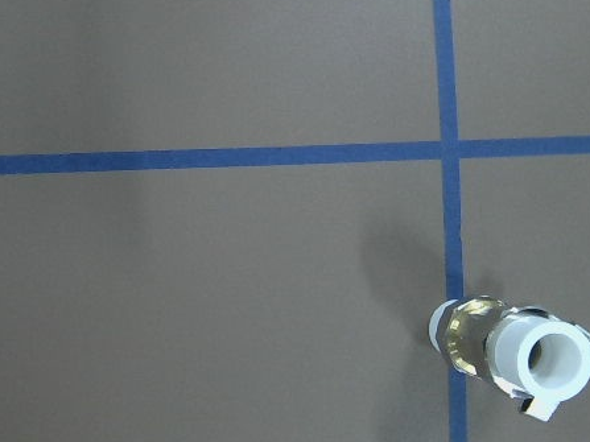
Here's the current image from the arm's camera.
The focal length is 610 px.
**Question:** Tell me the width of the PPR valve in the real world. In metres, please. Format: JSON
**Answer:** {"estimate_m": 0.039}

